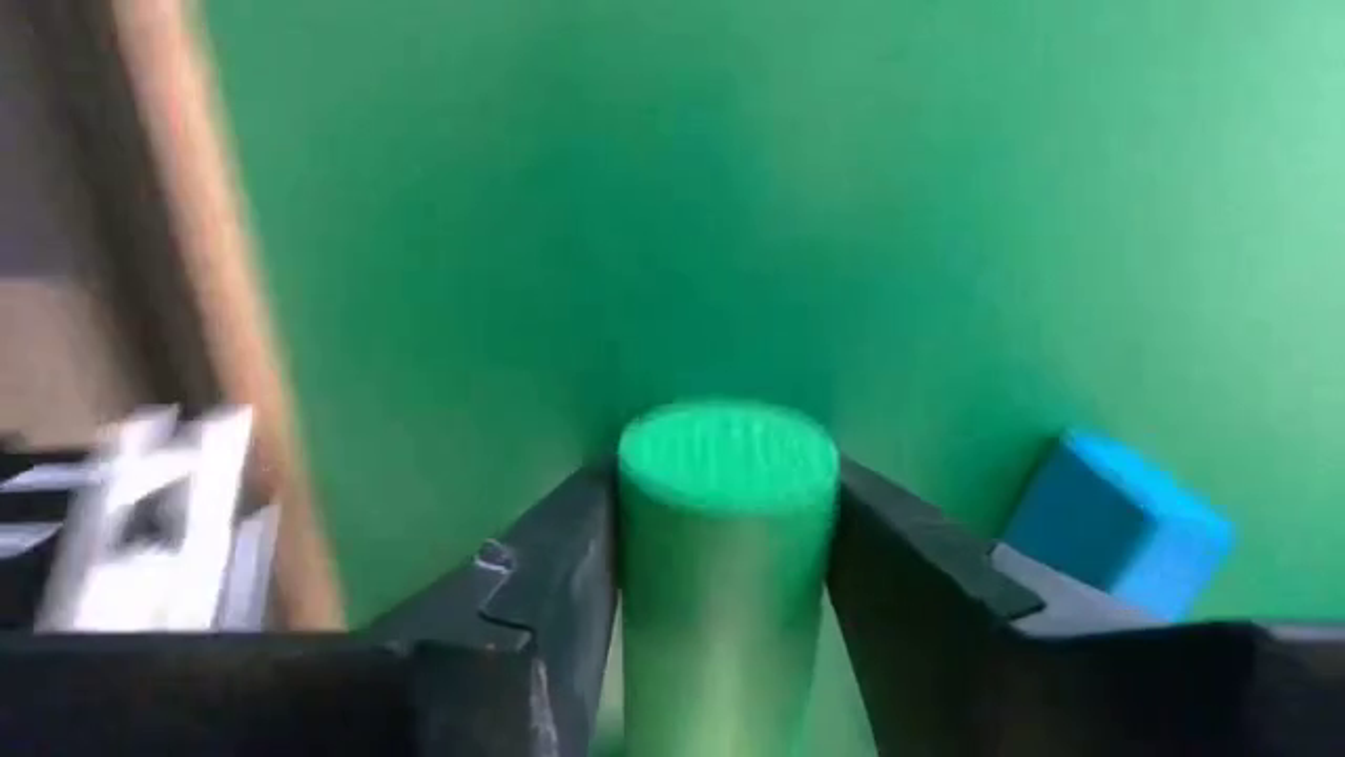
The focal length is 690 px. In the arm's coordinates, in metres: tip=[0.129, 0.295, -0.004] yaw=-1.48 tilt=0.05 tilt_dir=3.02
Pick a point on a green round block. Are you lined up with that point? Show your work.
Green round block: pixel (728, 524)
Spot straight below the gripper: (737, 492)
Offset right in the image ≈ -0.004 m
Offset up in the image ≈ 0.012 m, after correcting for the viewing angle (in raw pixels, the point is below the landing spot)
Image right, in the arm's axes = (cos(yaw), sin(yaw)) = (cos(-1.48), sin(-1.48)) = (0.091, -0.996)
Image up, in the arm's axes = (-sin(yaw), cos(yaw)) = (0.996, 0.091)
Move = offset right × image right + offset up × image up = -0.004 × (0.091, -0.996) + 0.012 × (0.996, 0.091) = (0.012, 0.005) m
Goal = tip + move = (0.129, 0.295) + (0.012, 0.005) = (0.141, 0.300) m
Distance to move = √(0.012² + 0.005²) = 0.013 m
Lined up (within 0.02 m)? 0.013 < 0.02, so yes
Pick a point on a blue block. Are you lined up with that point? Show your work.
Blue block: pixel (1110, 524)
Spot straight below the gripper: (737, 492)
Offset right in the image ≈ 0.052 m
Offset up in the image ≈ 0.003 m
Image right, in the arm's axes = (cos(yaw), sin(yaw)) = (cos(-1.48), sin(-1.48)) = (0.091, -0.996)
Image up, in the arm's axes = (-sin(yaw), cos(yaw)) = (0.996, 0.091)
Move = offset right × image right + offset up × image up = 0.052 × (0.091, -0.996) + 0.003 × (0.996, 0.091) = (0.008, -0.052) m
Goal = tip + move = (0.129, 0.295) + (0.008, -0.052) = (0.137, 0.243) m
Distance to move = √(0.008² + (-0.052)²) = 0.053 m
Lined up (within 0.02 m)? 0.053 ≥ 0.02, so no
